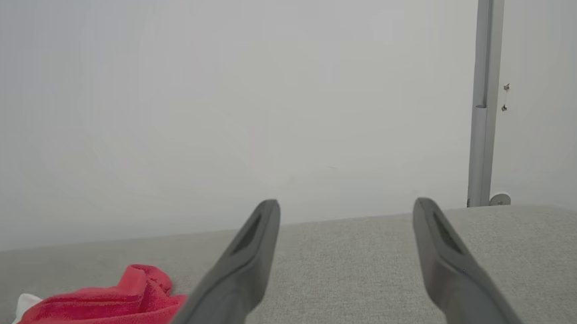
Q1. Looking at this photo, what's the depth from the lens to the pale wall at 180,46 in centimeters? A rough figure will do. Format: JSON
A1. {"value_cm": 55}

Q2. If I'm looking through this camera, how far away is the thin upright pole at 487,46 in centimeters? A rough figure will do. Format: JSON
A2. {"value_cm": 54}

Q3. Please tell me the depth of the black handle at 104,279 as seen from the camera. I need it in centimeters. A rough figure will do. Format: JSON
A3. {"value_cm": null}

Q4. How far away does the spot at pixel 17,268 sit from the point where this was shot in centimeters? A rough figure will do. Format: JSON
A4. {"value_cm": 51}

